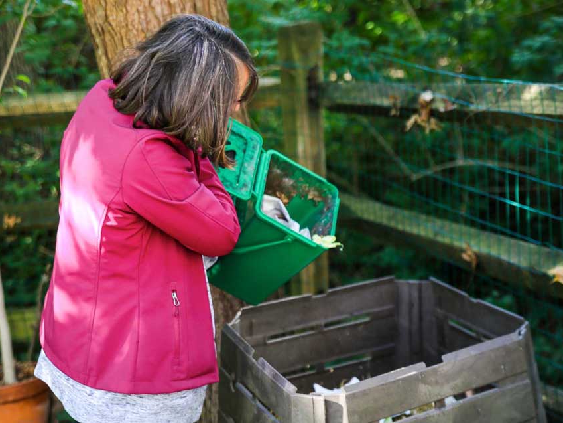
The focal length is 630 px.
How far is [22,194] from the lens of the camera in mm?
4271

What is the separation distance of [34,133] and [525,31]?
3729mm

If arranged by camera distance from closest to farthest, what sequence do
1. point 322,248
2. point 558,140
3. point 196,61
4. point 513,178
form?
1. point 196,61
2. point 322,248
3. point 558,140
4. point 513,178

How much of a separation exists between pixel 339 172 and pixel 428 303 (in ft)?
8.07

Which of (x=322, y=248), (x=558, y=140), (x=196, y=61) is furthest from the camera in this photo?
(x=558, y=140)

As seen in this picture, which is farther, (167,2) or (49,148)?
(49,148)

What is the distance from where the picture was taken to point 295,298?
228 cm

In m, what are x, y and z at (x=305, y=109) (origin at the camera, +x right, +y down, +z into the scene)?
(0.12, -0.53, 3.28)

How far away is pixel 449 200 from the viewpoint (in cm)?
444

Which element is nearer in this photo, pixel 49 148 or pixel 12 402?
pixel 12 402

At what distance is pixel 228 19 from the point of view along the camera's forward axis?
2617 millimetres

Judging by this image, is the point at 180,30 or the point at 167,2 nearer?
the point at 180,30

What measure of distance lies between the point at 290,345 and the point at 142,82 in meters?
1.15

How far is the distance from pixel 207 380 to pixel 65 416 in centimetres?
173

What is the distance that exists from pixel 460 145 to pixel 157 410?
10.3ft

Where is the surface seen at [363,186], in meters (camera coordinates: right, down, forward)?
(0.63, -0.19, 4.88)

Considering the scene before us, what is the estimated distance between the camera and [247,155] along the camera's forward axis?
6.92 feet

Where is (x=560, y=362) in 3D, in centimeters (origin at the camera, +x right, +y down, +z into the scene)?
(150, 81, 340)

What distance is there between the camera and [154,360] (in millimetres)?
1692

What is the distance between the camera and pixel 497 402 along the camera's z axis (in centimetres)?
183

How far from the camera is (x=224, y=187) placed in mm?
1887

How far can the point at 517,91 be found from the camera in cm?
235

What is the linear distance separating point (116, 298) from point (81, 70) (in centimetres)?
344
